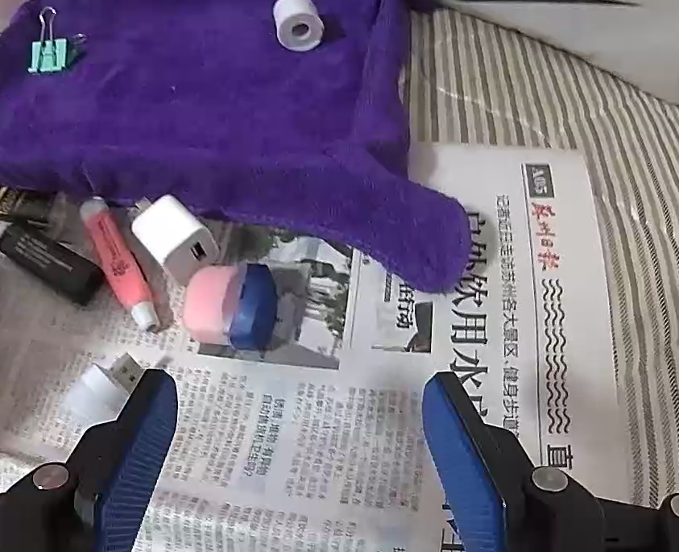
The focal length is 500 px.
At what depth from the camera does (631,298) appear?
19.8cm

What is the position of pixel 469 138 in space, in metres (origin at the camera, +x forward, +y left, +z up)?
(0.252, -0.071, 0.073)

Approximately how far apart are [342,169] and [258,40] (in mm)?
168

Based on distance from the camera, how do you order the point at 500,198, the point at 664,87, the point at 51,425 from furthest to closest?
the point at 664,87
the point at 500,198
the point at 51,425

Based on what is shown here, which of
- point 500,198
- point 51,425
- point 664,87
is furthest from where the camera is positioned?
point 664,87

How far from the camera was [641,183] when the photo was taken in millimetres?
230

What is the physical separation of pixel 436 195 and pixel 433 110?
92 mm

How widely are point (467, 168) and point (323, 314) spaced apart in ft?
0.337

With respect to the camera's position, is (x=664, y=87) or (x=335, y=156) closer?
(x=335, y=156)

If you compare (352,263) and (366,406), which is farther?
(352,263)

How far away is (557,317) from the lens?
0.637 ft

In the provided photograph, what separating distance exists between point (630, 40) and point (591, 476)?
247 mm

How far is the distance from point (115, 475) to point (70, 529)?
14mm

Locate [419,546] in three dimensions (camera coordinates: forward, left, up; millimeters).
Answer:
(145, -28, -89)

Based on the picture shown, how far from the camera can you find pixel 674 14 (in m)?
0.208

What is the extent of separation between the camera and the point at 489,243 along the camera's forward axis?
214 millimetres

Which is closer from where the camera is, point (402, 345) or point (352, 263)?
point (402, 345)

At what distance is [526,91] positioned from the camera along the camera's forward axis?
27.2 centimetres

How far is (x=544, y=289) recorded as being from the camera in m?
0.201

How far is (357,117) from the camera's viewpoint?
0.218m

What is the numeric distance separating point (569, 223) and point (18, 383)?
10.62 inches

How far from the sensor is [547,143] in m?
0.249

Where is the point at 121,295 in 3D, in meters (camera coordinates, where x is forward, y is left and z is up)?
(0.208, 0.098, -0.009)
